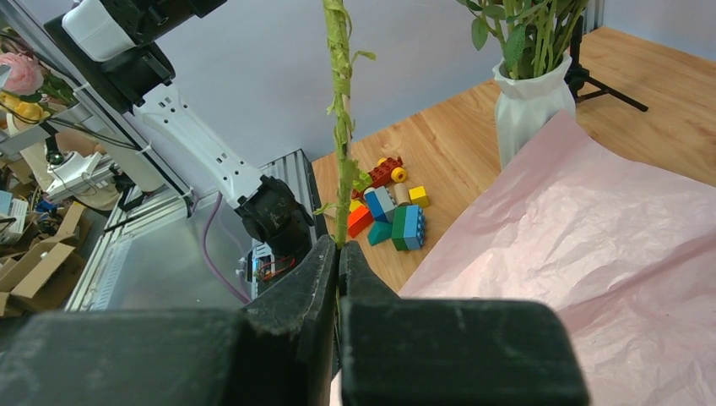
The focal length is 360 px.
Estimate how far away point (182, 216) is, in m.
0.871
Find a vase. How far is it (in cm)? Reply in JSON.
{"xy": [533, 97], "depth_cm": 35.5}
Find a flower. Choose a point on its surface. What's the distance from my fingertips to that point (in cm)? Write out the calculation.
Where the fingertips would meet: pixel (339, 245), depth ≈ 14.9 cm
Flower: pixel (25, 79), depth ≈ 62.6 cm
Ahead = object depth − fingertip depth = 62.6 − 14.9 = 47.7 cm
Right of the fingertips ≈ -56.7 cm
Down from the fingertips ≈ -22.9 cm
Distance = √(ahead² + right² + down²) = √(47.7² + (-56.7)² + (-22.9)²) = 77.6 cm
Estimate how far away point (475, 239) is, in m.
0.417
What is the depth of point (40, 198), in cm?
308.3
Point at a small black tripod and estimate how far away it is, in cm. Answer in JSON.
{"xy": [577, 76], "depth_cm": 58.9}
